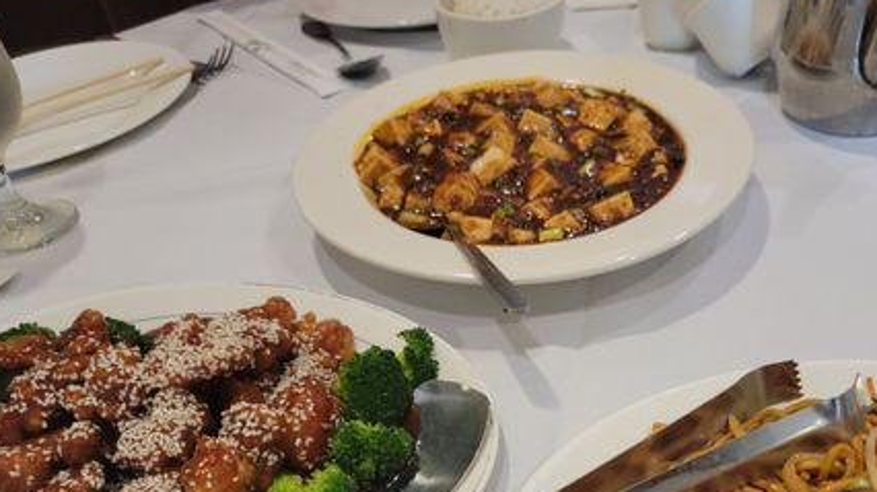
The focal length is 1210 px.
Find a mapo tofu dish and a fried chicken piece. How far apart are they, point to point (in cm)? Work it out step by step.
Mapo tofu dish: pixel (519, 163), depth ≈ 72.7 cm
Fried chicken piece: pixel (219, 350), depth ≈ 55.0 cm
Difference in the image plane ≈ 17.8 cm
Depth difference = 72.7 − 55.0 = 17.7 cm
Distance = √(difference in the image plane² + depth difference²) = √(17.8² + 17.7²) = 25.1 cm
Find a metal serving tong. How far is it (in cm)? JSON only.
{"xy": [676, 474], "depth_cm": 45.9}
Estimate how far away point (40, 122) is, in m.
0.853
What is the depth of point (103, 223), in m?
0.765
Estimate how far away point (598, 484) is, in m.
0.484
